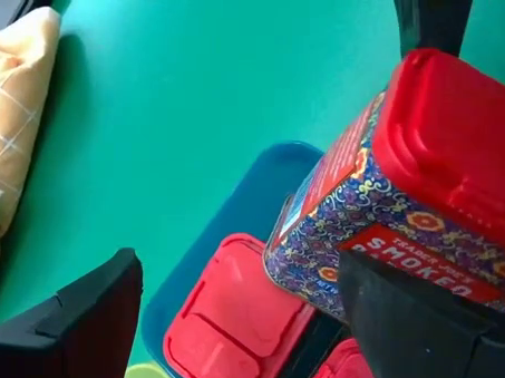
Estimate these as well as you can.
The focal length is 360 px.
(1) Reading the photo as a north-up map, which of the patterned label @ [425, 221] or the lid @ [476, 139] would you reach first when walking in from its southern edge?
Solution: The patterned label
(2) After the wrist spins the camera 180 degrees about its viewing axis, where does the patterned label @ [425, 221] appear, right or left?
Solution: Left
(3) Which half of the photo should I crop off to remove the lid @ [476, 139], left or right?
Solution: Right
